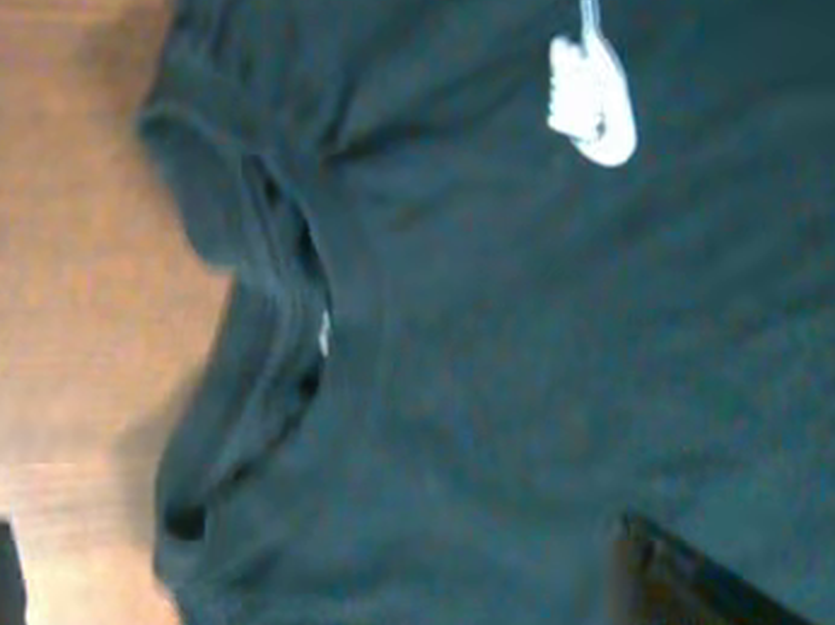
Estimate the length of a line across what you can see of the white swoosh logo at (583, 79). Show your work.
True size: about 2.4 cm
Edges: (551, 86), (624, 71)
Size in pixels = sqrt((624 - 551)^2 + (86 - 71)^2) = 75 px
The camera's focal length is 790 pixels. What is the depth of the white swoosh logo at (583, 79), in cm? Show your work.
Depth = focal length * true size / size in pixels = 790 * 2.4 / 75 = 25.3 cm
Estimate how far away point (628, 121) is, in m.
0.249
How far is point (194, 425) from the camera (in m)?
0.262
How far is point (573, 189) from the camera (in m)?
0.253
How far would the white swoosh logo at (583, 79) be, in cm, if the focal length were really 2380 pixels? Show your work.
Depth = focal length * true size / size in pixels = 2380 * 2.4 / 75 = 76.2 cm
